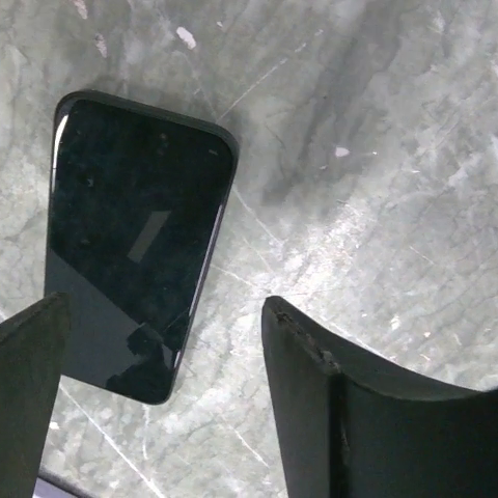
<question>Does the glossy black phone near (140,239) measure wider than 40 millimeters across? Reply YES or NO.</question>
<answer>YES</answer>
